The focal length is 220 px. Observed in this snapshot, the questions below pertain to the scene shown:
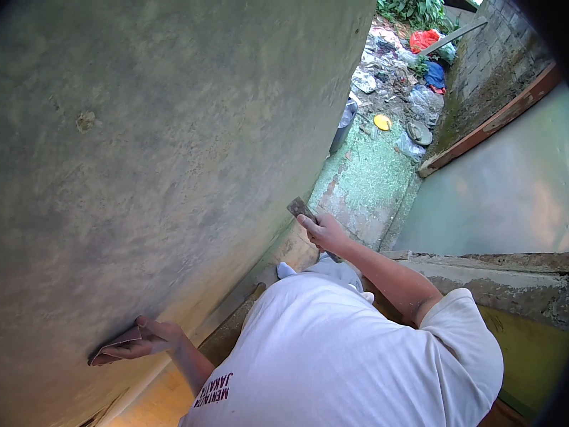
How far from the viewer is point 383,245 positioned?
1.418m

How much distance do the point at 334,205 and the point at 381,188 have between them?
0.393 meters

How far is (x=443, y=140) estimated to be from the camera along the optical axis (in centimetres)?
117.4

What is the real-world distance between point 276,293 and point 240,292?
1147mm

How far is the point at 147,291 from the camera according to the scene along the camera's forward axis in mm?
207

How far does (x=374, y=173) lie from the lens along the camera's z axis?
4.970ft

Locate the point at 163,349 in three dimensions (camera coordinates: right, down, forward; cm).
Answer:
(-17.9, 20.7, 24.7)

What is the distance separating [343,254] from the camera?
0.437 meters

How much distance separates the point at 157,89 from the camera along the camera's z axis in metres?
0.077

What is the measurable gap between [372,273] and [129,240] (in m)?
0.407

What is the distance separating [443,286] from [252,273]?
113.7 centimetres

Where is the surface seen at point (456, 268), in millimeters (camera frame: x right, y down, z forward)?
(604, 176, 566)

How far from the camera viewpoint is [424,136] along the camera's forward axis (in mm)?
1459

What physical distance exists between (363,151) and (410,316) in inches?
56.38

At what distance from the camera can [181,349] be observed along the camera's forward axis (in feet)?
0.925

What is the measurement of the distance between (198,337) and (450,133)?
2.342 m

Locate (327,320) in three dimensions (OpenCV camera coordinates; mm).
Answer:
(64, 149, 280)

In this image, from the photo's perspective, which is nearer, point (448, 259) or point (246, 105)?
point (246, 105)

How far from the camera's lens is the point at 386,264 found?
0.388 meters
